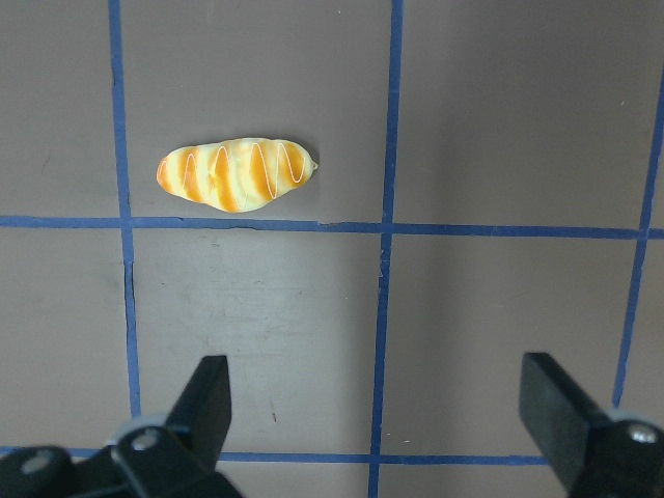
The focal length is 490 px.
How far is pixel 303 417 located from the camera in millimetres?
484

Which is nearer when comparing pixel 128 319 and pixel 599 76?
pixel 599 76

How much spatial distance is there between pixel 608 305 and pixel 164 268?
42.2cm

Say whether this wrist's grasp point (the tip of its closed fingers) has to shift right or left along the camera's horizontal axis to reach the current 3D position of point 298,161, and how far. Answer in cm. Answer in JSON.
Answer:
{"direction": "left", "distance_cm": 4.7}

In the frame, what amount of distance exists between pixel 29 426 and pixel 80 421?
5.2 centimetres

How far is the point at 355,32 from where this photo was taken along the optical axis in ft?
1.357

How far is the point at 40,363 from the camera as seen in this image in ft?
1.539

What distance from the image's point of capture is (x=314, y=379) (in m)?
0.476

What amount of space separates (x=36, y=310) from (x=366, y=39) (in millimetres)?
393

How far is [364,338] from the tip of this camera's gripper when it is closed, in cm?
31.3

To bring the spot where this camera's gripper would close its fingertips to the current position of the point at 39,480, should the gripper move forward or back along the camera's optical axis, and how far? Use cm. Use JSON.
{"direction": "back", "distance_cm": 7.2}

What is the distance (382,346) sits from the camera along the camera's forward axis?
47.0 cm

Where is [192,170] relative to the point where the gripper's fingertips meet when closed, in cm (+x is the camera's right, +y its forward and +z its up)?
(-13.5, 24.5, 10.3)

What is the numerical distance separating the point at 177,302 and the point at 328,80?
24.6 cm

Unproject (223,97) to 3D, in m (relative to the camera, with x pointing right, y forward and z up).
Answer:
(-0.102, 0.423, 0.131)

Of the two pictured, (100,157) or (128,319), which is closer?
(100,157)

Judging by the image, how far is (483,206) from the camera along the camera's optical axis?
0.444m

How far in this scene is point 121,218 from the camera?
0.443 m

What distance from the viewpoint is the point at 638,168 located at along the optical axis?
1.439ft

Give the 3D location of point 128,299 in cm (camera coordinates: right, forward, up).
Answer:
(-20.1, 45.8, -4.9)

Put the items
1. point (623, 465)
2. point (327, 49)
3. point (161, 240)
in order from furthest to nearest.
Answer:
1. point (161, 240)
2. point (327, 49)
3. point (623, 465)

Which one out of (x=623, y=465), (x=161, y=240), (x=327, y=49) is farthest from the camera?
(x=161, y=240)

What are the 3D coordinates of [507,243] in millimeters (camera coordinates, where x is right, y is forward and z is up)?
(155, 451, 4)

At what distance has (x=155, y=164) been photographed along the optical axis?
433mm

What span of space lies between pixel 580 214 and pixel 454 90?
16.3 centimetres

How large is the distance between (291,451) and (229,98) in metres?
0.347

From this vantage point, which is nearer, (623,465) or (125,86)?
(623,465)
